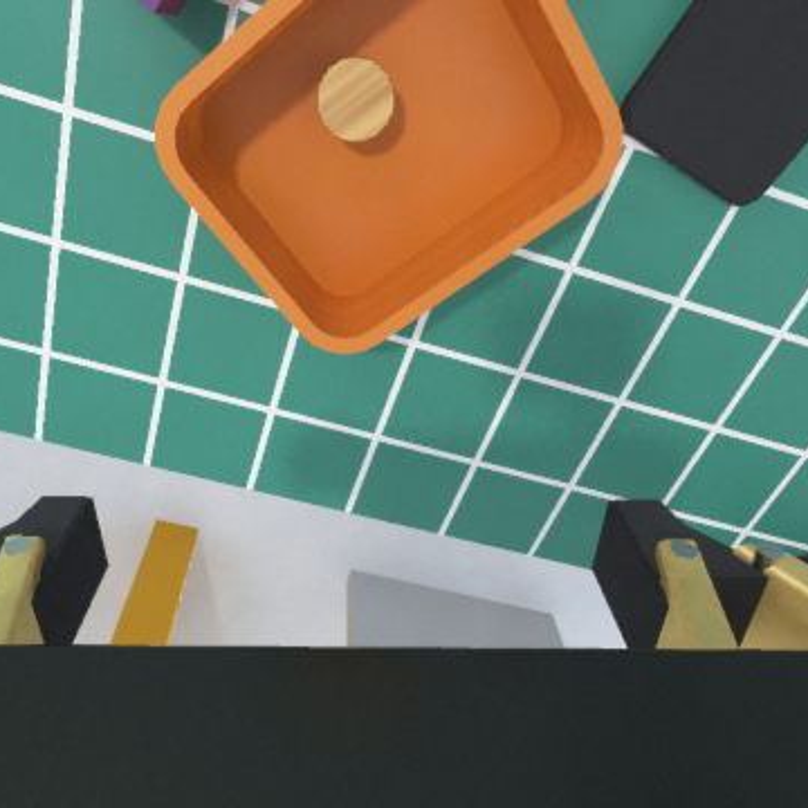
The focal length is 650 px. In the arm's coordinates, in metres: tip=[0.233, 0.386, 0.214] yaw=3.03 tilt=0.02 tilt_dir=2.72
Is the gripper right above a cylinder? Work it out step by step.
Cylinder: pixel (355, 99)
Where the gripper would land: (343, 265)
Gap right in the image ≈ 0.003 m
Gap up in the image ≈ 0.069 m
Image right, in the arm's axes = (cos(yaw), sin(yaw)) = (cos(3.03), sin(3.03)) = (-0.994, 0.111)
Image up, in the arm's axes = (-sin(yaw), cos(yaw)) = (-0.111, -0.994)
Move = gap right × image right + gap up × image up = 0.003 × (-0.994, 0.111) + 0.069 × (-0.111, -0.994) = (-0.011, -0.068) m
Target = tip + move = (0.233, 0.386) + (-0.011, -0.068) = (0.222, 0.318) m
Length of the move = √((-0.011)² + (-0.068)²) = 0.069 m
Lined up (within 0.02 m)? 0.069 ≥ 0.02, so no
